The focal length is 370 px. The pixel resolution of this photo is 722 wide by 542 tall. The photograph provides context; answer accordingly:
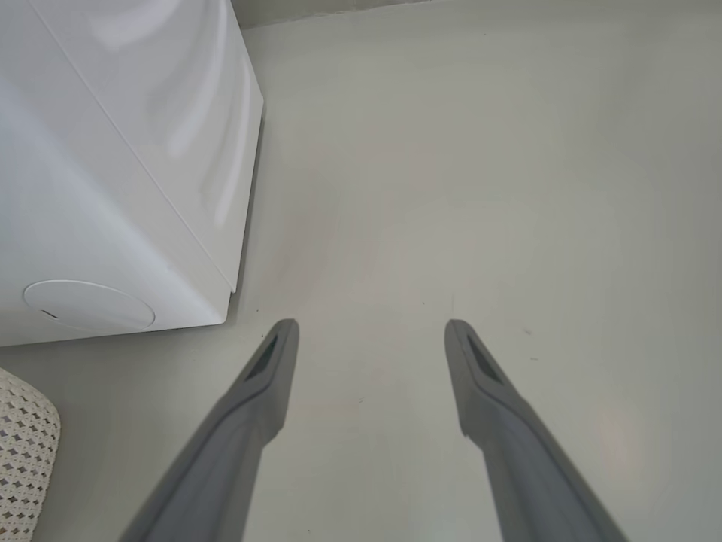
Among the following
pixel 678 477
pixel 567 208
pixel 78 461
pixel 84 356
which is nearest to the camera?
pixel 678 477

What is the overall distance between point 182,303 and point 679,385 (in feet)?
1.478

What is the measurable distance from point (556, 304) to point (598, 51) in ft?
1.745

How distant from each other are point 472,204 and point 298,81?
39.8 centimetres

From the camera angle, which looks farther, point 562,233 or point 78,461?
point 562,233

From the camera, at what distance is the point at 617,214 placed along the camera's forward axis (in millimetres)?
434

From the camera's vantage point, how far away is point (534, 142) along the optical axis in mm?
515

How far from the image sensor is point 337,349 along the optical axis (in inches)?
14.59

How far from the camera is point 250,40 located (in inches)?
29.65

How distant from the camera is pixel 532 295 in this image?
386 mm

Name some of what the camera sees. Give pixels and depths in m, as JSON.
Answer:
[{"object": "round cover", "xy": [88, 303], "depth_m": 0.324}]

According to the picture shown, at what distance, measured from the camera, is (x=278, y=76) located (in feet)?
2.183

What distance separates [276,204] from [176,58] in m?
0.212

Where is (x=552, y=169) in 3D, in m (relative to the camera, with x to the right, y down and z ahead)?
(0.248, -0.131, 0.482)

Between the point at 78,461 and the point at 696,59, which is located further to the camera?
the point at 696,59

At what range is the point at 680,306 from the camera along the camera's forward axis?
0.365 metres

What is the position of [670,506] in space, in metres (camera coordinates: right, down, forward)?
(0.240, 0.182, 0.277)

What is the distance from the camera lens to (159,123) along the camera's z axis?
0.267 metres
